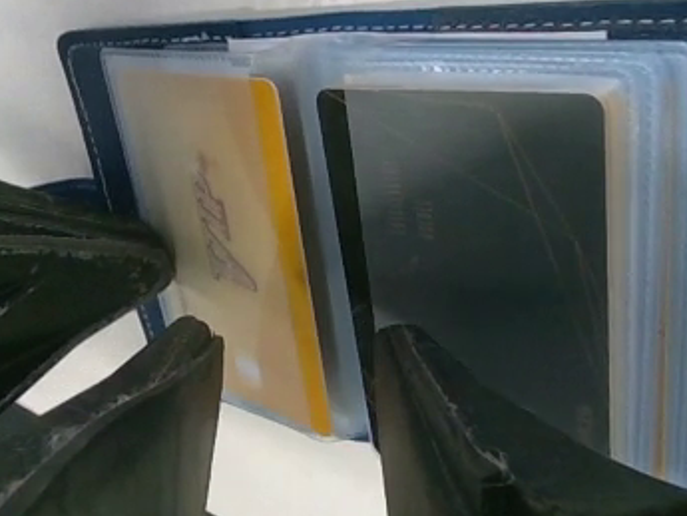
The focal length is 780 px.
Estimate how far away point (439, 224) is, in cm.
14.6
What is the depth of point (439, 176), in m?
0.14
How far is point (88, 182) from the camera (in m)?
0.21
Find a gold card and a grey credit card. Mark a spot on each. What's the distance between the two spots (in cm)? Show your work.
Gold card: at (206, 146), depth ≈ 17.4 cm
Grey credit card: at (466, 192), depth ≈ 14.0 cm
Gap across the image ≈ 5.3 cm
Depth gap = 17.4 - 14.0 = 3.4 cm
Distance = sqrt(gap across the image^2 + depth gap^2) = sqrt(5.3^2 + 3.4^2) = 6.3 cm
